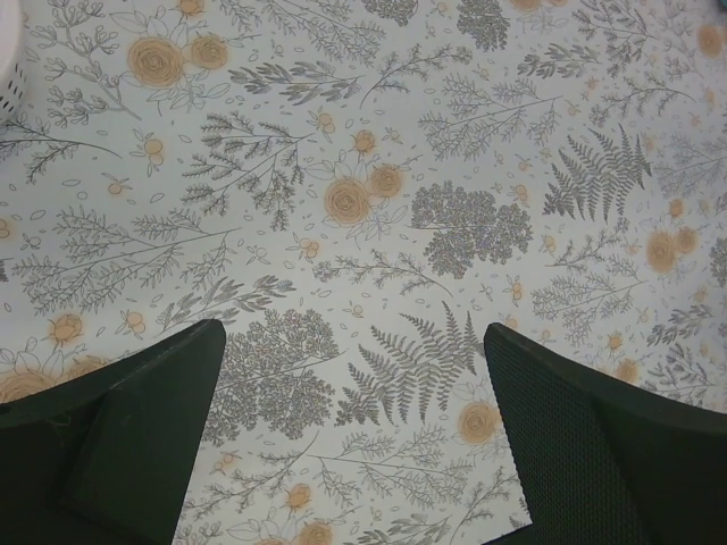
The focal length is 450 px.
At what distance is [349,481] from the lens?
0.377 m

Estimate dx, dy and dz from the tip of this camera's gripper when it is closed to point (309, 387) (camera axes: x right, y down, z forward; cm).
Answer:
(-3.6, 7.4, 21.9)

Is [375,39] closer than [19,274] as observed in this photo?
No

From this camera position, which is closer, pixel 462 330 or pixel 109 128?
pixel 109 128

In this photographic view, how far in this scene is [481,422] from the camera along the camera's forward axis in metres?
0.417

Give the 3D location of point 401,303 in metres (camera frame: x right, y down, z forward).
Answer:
(0.041, 0.024, 0.394)

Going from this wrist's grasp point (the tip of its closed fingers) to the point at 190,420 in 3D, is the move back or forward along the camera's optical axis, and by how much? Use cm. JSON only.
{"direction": "back", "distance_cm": 2.6}

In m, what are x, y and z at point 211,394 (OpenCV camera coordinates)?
(-0.045, 0.037, 0.139)

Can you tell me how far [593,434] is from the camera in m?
0.081

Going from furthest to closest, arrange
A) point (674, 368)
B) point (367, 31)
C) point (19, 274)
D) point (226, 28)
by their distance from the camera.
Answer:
point (674, 368)
point (367, 31)
point (226, 28)
point (19, 274)

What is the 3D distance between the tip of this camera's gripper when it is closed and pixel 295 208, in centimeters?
23.5

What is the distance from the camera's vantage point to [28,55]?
31.2 cm

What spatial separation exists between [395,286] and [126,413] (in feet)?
1.034

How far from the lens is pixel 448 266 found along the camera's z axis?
1.341ft

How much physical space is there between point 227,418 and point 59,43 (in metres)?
0.303

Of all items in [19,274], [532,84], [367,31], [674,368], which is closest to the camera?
[19,274]

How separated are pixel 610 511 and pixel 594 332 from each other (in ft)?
1.429

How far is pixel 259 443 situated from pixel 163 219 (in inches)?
7.51

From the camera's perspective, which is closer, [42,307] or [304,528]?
[42,307]

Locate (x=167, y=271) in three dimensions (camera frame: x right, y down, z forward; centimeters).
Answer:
(-14.2, -0.4, 33.7)

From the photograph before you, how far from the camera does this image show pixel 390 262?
39.2 cm

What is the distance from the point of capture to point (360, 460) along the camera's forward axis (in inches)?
14.98

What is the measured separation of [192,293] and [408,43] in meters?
0.290

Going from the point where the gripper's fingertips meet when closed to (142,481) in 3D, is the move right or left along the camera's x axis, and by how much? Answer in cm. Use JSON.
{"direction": "left", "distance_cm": 4.5}

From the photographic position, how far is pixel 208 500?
1.125 feet

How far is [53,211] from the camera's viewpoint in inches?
12.41

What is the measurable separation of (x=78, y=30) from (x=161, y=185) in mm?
125
